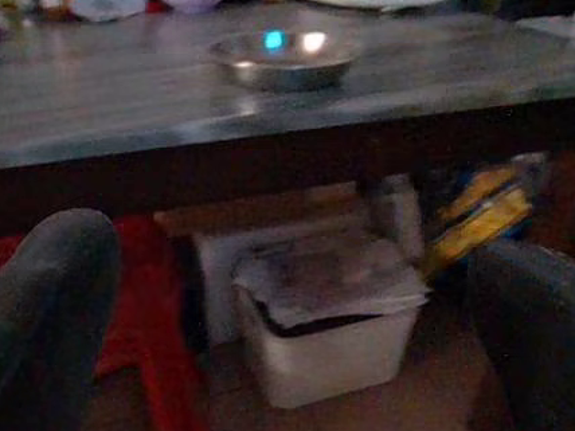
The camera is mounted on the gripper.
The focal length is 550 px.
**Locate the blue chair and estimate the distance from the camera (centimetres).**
I'd need a view that shows the blue chair, and this one doesn't.

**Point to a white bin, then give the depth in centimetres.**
(x=328, y=322), 97.4 cm

